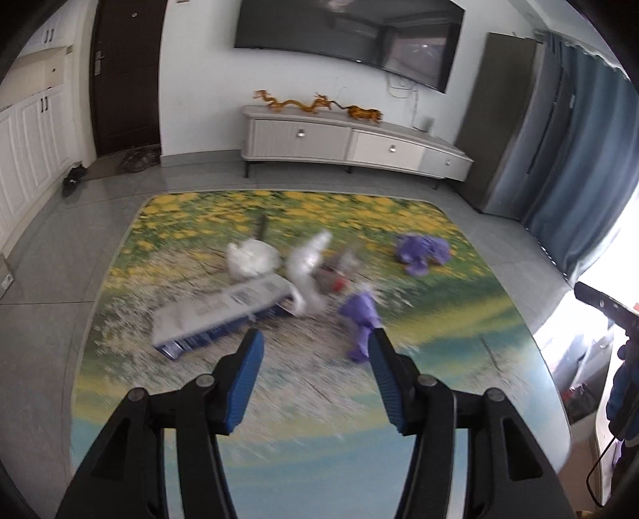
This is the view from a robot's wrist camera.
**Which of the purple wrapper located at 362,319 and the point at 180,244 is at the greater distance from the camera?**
point at 180,244

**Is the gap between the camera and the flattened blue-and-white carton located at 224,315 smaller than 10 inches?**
Yep.

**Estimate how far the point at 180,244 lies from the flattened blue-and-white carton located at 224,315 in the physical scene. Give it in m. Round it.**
0.16

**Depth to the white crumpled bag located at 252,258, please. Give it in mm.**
257

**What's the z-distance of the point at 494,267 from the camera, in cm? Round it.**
122

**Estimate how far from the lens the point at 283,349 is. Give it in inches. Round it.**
9

